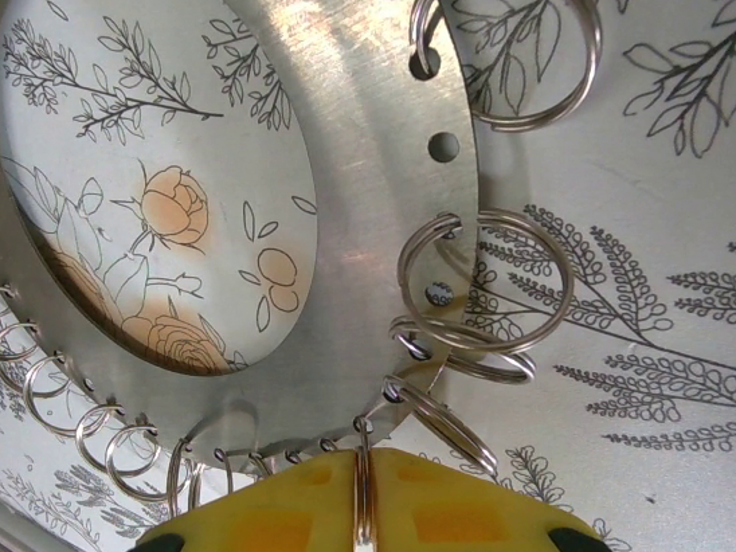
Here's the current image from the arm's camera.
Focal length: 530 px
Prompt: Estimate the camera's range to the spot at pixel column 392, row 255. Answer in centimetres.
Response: 8.7

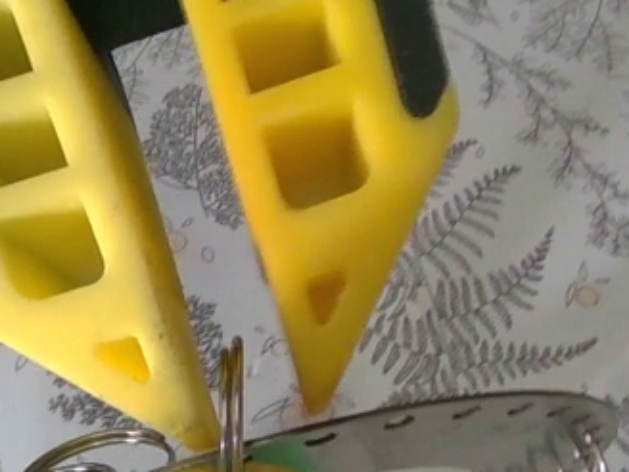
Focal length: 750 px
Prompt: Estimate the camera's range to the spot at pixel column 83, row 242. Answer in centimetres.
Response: 8.6

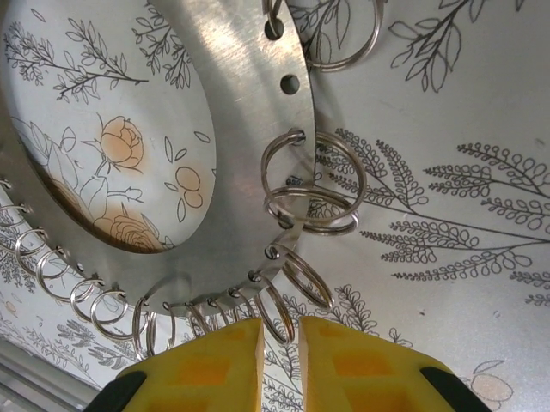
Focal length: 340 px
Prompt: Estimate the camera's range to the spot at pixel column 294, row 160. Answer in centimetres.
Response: 8.3

